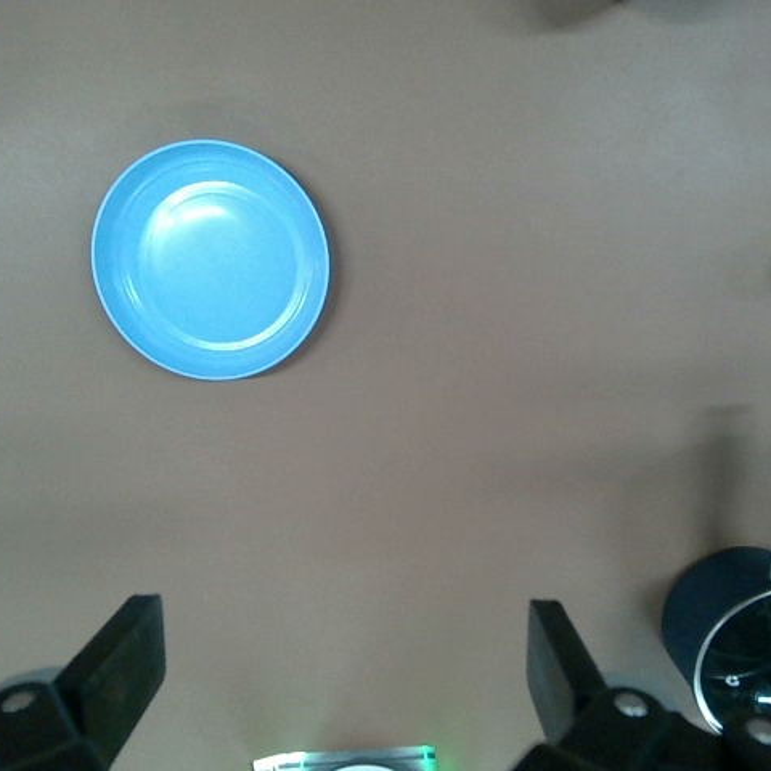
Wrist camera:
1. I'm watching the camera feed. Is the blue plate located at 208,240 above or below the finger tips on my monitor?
Above
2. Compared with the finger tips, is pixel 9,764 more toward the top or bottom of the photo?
Bottom
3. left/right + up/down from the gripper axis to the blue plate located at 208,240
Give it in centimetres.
14.6 cm left; 14.3 cm up
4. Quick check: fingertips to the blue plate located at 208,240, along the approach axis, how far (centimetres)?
Roughly 39.4 cm
